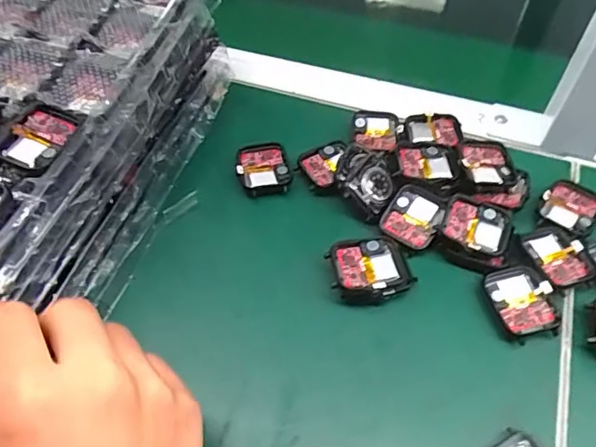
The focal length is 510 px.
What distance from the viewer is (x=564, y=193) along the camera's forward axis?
358 mm

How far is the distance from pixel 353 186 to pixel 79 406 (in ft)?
0.73

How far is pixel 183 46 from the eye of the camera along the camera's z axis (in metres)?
0.36

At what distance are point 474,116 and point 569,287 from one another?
0.16 metres

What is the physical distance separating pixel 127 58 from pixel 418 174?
209 millimetres

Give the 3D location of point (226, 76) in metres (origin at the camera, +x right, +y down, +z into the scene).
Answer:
(-0.060, -0.123, 0.428)

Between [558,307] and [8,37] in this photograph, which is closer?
[558,307]

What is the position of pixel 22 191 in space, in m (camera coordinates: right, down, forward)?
(-0.146, -0.017, 0.269)

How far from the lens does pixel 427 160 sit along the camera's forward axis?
0.37m

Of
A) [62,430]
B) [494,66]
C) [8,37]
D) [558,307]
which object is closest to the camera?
[62,430]

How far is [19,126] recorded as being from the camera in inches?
11.21

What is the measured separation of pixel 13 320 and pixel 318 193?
21.9cm

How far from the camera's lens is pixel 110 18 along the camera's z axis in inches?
14.00

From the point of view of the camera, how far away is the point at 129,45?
1.083ft

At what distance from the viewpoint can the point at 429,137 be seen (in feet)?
1.29

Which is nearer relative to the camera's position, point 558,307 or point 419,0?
point 558,307

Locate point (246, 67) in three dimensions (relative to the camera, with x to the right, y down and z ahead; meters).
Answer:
(-0.045, -0.136, 0.444)

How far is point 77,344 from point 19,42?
0.24 metres

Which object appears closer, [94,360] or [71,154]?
[94,360]

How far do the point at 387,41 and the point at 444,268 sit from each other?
1.758 ft

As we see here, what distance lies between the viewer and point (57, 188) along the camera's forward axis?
275 millimetres

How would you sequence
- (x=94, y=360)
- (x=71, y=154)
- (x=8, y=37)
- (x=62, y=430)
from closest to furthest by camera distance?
(x=62, y=430)
(x=94, y=360)
(x=71, y=154)
(x=8, y=37)

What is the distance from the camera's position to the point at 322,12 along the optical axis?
630 millimetres
